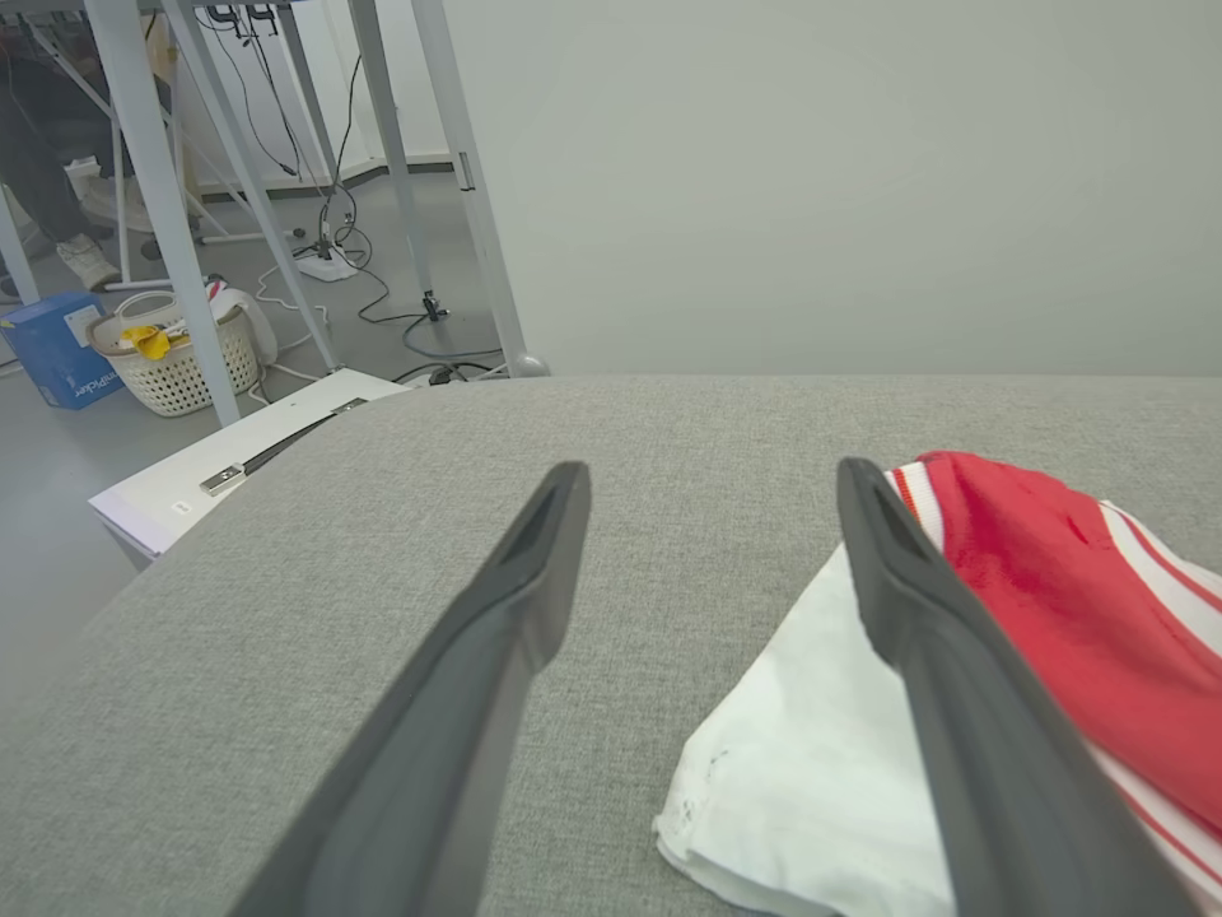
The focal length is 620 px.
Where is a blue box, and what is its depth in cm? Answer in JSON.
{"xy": [55, 362], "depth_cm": 102.1}
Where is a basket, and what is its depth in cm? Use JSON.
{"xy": [175, 358], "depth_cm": 96.2}
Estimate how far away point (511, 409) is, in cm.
35.0
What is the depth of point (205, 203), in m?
2.106
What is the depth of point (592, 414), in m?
0.336
